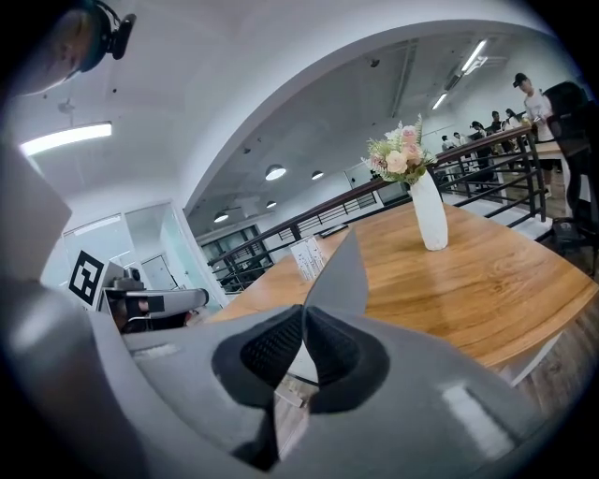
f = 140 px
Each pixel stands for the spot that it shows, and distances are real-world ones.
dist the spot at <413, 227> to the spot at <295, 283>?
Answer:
50.3cm
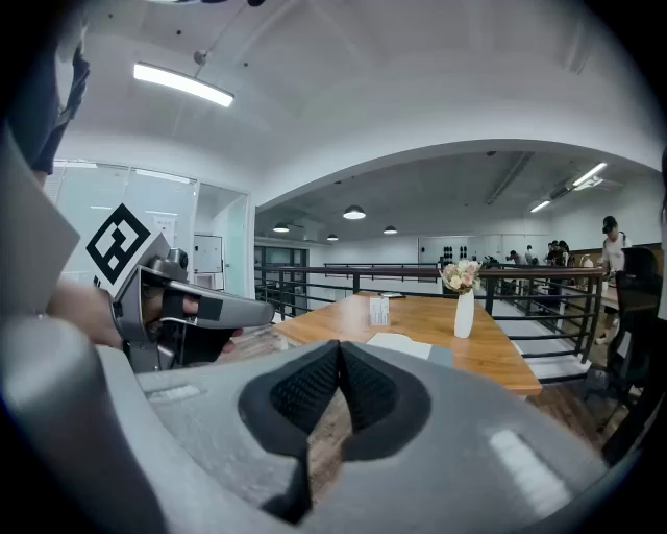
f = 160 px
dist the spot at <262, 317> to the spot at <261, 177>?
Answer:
350.6cm
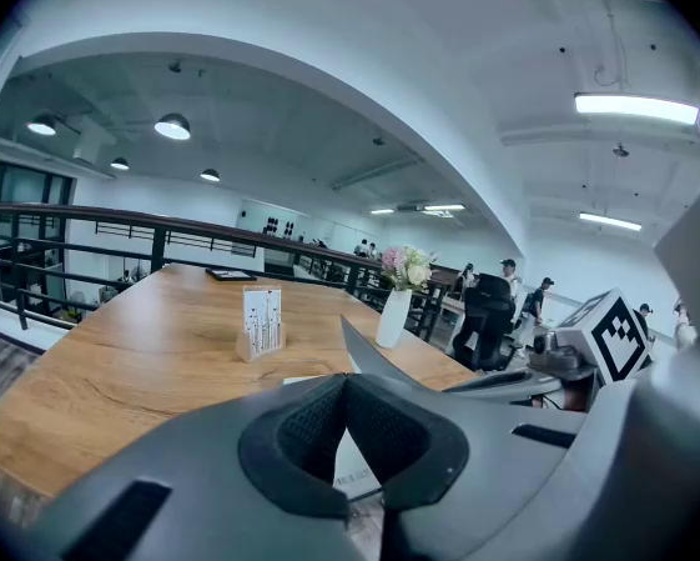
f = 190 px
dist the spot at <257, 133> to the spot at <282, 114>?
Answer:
104.1cm
